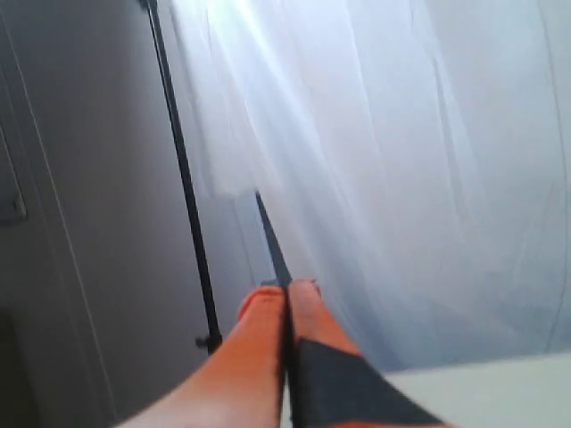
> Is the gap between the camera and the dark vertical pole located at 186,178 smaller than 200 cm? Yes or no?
Yes.
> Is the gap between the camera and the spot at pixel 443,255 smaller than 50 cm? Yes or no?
No.
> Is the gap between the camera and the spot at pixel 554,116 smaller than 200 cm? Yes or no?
Yes.
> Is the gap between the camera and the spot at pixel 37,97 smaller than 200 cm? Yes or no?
Yes.
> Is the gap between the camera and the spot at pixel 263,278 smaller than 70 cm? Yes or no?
No.
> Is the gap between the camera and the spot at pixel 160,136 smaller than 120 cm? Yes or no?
Yes.
